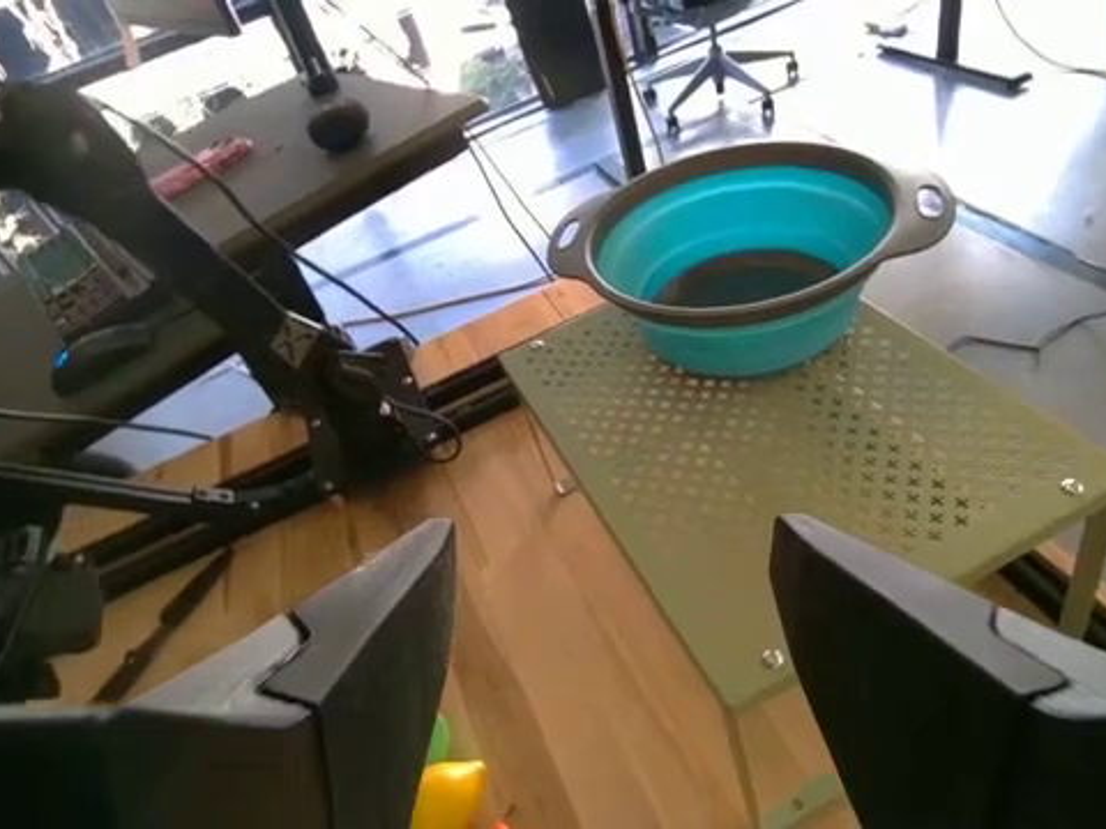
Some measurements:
[request] Relative to the blue bowl located at (733, 245), is the camera's pointing error a leftward one?
A. no
B. yes
[reply] B
[request] Scanning the photo from its left edge to its right, does the centre come after or before the stand located at (948, 65)?
A. before
B. after
[reply] A
[request] With pixel columns counted from the left edge, is the centre column minus the stand located at (948, 65)'s column negative or positive?
A. negative
B. positive
[reply] A
